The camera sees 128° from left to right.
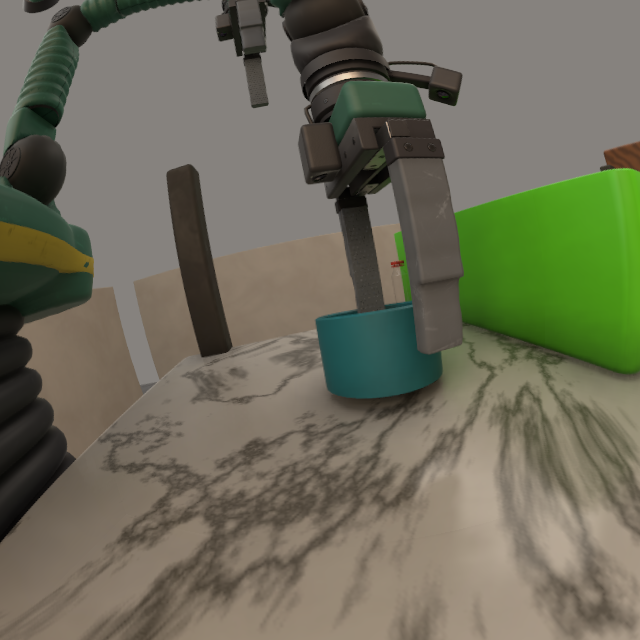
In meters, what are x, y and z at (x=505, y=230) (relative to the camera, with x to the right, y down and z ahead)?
(0.174, -0.084, 0.221)

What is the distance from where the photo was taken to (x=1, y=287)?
121 mm

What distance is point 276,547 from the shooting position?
8.9cm

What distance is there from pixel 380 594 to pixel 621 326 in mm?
208

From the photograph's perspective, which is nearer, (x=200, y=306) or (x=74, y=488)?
(x=74, y=488)

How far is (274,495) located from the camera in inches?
4.79

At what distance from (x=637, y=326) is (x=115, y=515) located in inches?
13.28

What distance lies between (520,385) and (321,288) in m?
2.672

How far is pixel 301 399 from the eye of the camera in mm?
229

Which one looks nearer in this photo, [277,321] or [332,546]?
[332,546]

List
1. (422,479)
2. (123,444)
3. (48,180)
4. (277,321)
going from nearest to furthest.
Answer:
(422,479) < (123,444) < (48,180) < (277,321)

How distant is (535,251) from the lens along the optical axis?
19.0 cm

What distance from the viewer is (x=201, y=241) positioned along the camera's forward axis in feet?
1.366

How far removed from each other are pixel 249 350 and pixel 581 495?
1.400ft

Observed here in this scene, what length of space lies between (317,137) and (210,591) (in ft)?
0.779

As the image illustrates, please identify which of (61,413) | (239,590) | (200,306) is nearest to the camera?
(239,590)

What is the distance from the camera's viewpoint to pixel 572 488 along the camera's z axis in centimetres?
7.1

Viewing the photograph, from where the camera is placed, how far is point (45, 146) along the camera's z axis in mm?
189

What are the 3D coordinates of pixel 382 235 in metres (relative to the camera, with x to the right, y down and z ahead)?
(0.637, -0.862, 2.795)

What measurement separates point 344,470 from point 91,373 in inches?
85.80

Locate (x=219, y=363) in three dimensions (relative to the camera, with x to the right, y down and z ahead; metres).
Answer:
(-0.143, 0.062, 0.389)

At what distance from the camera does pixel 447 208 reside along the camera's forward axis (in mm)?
121

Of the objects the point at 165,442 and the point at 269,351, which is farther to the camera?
the point at 269,351
